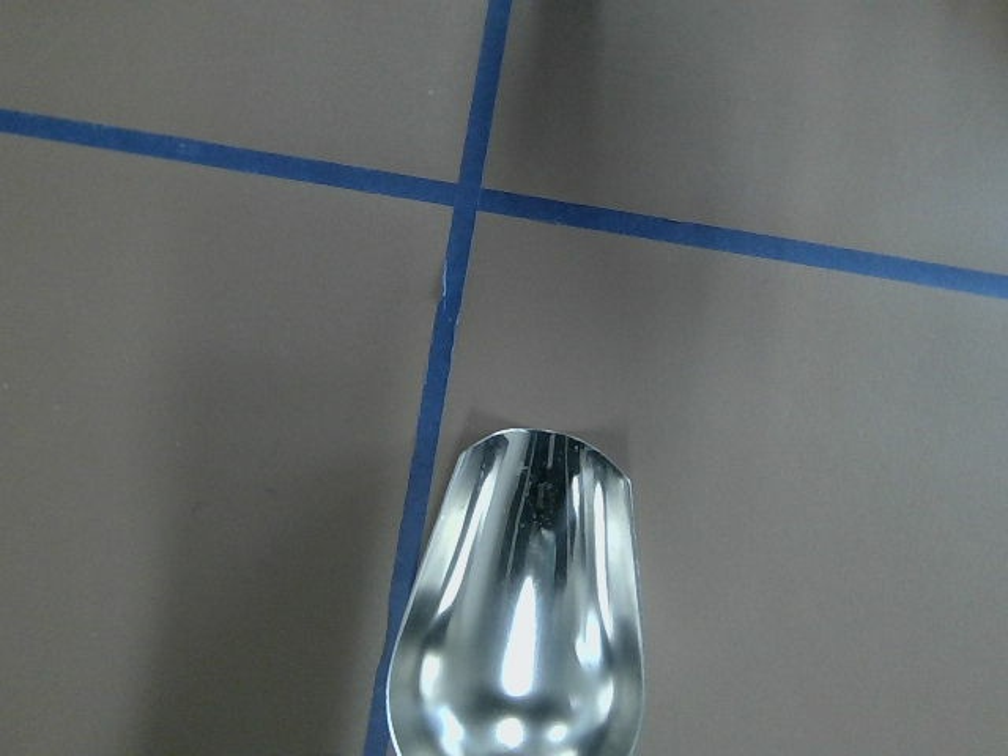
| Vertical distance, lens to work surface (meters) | 0.312 |
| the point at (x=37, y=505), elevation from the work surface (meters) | 0.000 |
